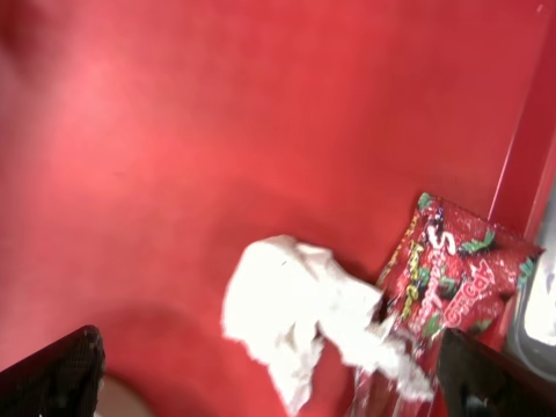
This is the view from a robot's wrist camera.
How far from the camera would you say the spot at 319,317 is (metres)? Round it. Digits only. 0.16
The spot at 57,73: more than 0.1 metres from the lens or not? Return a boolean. True
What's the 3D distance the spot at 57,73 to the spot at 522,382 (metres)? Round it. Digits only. 0.23
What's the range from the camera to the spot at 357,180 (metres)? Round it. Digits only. 0.19
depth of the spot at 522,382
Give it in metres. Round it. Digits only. 0.07
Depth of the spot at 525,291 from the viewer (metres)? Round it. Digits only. 0.18
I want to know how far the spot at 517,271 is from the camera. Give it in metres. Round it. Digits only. 0.17
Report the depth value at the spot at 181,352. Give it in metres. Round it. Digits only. 0.19
